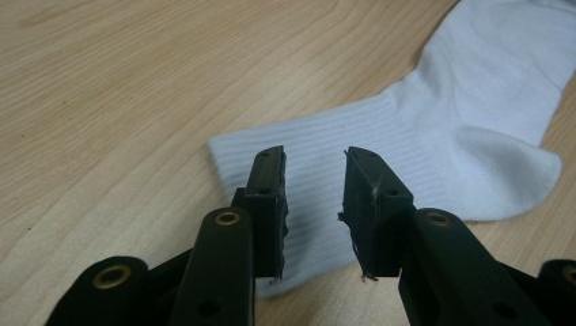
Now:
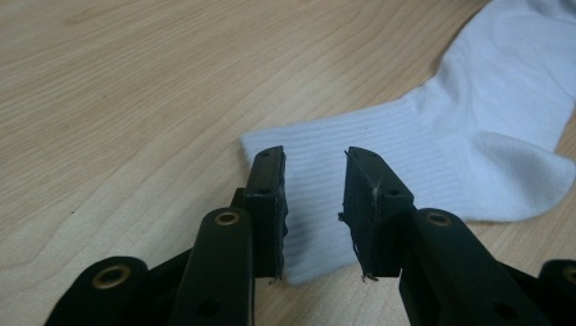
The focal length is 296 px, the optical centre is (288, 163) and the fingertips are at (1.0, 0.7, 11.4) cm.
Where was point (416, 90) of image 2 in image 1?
[396, 84]
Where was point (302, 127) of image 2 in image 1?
[275, 127]
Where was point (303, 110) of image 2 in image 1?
[277, 110]
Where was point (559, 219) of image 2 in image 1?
[545, 216]
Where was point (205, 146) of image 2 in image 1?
[172, 151]
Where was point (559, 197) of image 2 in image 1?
[544, 193]
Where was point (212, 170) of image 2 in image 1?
[180, 177]
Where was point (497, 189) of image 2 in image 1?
[481, 187]
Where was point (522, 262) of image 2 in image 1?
[508, 262]
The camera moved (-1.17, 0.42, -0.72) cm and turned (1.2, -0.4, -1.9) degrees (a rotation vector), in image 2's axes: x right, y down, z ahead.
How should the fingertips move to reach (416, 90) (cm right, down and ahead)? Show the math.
Same point in image 1: (396, 84)
Lens distortion: small
Without the rotation = (396, 84) rotated by (-1.2, 0.4, 1.9) degrees = (400, 94)
Disparity in x = 400 - 416 = -16 px
Pixels from centre = 400 - 288 = 112 px
Depth = (focal length * move right - pixels from centre * move ahead) / disparity = (296 * (-1.17) - 112 * (-0.72)) / (-16) = (-346.32 - (-80.64)) / (-16) = -265.68 / (-16) = 16.6 cm
Right of the camera = (x - centre x) * depth / focal length = (416 - 288) * 16.6 / 296 = 7.2 cm
Down from the camera = (y - centre y) * depth / focal length = (90 - 163) * 16.6 / 296 = -4.1 cm
From the fingertips = (right, down, depth) - fingertips = (7.2, -4.1, 16.6) - (1.0, 0.7, 11.4) = (6.2, -4.8, 5.2) cm
Would closing now pinch that exact spot? no
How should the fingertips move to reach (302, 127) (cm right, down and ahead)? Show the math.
Same point in image 1: (275, 127)
Lens distortion: small
Without the rotation = (275, 127) rotated by (-1.2, 0.4, 1.9) degrees = (278, 133)
Disparity in x = 278 - 302 = -24 px
Pixels from centre = 278 - 288 = -10 px
Depth = (focal length * move right - pixels from centre * move ahead) / disparity = (296 * (-1.17) - (-10) * (-0.72)) / (-24) = (-346.32 - 7.2) / (-24) = -353.52 / (-24) = 14.7 cm
Right of the camera = (x - centre x) * depth / focal length = (302 - 288) * 14.7 / 296 = 0.7 cm
Down from the camera = (y - centre y) * depth / focal length = (127 - 163) * 14.7 / 296 = -1.8 cm
From the fingertips = (right, down, depth) - fingertips = (0.7, -1.8, 14.7) - (1.0, 0.7, 11.4) = (-0.3, -2.5, 3.3) cm
Would closing now pinch that exact spot? no
